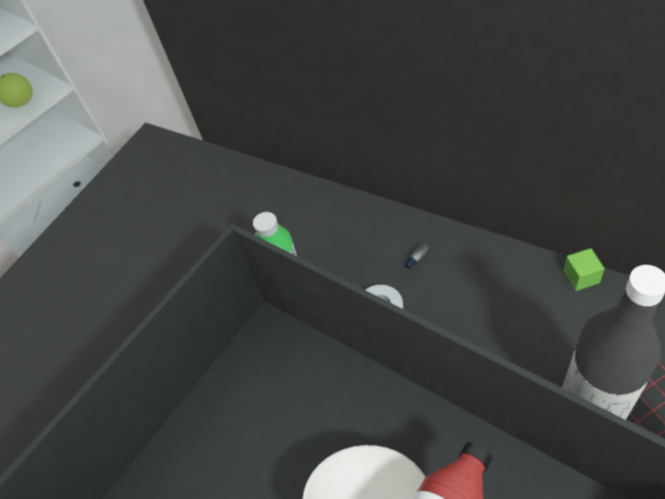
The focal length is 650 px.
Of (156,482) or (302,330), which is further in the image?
(302,330)

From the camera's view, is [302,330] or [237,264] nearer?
[237,264]

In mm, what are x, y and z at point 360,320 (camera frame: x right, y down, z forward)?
(34, 85, 779)

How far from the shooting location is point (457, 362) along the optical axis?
70.6cm

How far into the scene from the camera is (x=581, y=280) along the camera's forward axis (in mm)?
857

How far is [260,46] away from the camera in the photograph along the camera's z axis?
42.04 inches

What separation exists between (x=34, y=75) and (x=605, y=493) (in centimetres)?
146.1

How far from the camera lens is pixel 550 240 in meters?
1.084

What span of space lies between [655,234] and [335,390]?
1.755 ft

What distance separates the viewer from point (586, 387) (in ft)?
2.142

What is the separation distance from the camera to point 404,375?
2.730 feet

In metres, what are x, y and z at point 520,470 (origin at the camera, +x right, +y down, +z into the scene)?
(0.218, 0.257, 0.746)

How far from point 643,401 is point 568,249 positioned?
0.360 meters

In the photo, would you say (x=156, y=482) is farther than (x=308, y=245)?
No

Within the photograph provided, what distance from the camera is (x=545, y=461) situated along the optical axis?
74.7 centimetres

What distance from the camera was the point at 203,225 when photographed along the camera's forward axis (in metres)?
1.043

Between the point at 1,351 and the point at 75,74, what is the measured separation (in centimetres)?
75.2
